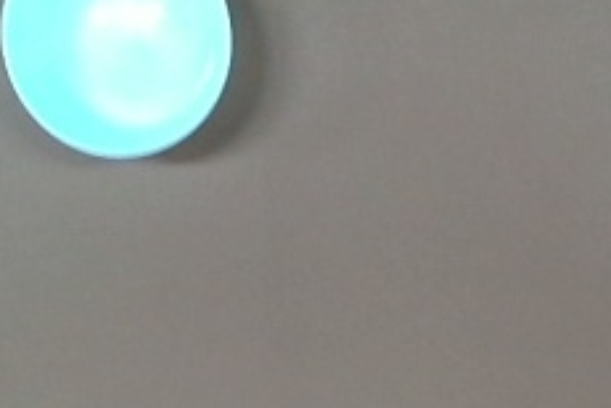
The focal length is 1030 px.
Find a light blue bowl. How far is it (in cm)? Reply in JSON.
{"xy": [112, 25], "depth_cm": 55.7}
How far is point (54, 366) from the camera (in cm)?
60.5
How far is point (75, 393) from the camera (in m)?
0.608
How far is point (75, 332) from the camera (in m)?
0.601
